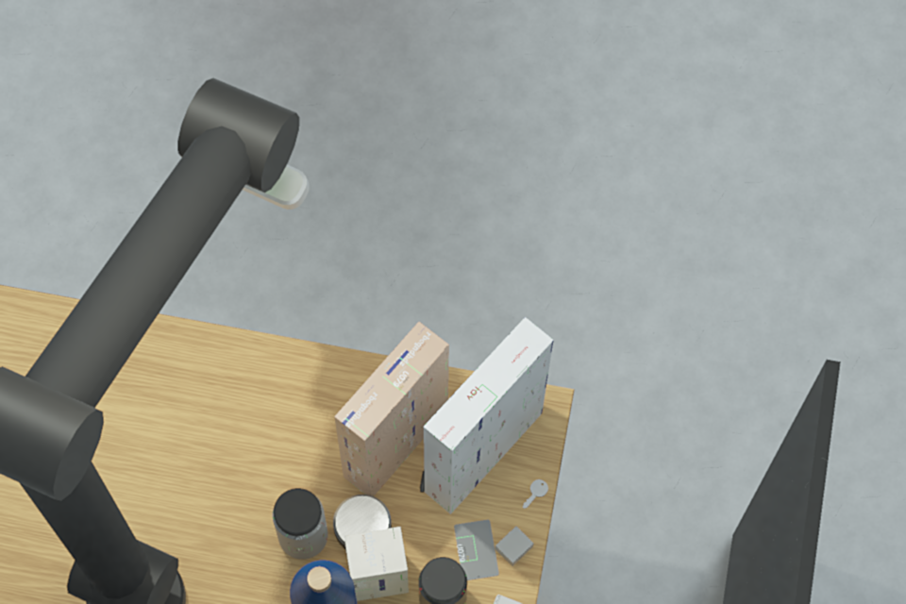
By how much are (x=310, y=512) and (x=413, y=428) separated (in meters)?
0.20

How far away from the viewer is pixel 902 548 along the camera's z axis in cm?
361.8

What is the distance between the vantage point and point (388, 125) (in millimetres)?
3924

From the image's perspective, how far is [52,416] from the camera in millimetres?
2107

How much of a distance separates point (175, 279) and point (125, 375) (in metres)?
0.75

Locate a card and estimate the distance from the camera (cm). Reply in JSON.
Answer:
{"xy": [477, 549], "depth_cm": 293.7}

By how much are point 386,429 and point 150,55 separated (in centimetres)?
148.0

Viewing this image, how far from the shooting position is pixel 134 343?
2251 millimetres

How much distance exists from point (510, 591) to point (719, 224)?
1181 mm

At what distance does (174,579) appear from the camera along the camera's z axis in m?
2.81

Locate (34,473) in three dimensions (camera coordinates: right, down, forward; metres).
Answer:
(-0.442, 0.181, 2.106)

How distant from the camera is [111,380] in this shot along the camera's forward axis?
222.2 centimetres

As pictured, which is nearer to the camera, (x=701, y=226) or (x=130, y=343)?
(x=130, y=343)

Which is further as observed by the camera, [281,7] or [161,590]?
[281,7]

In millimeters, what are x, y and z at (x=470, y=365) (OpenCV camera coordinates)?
(33, 120, 3741)

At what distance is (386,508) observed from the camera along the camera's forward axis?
2.93 metres

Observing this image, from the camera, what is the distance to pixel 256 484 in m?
2.97

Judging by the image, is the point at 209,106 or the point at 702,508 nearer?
the point at 209,106
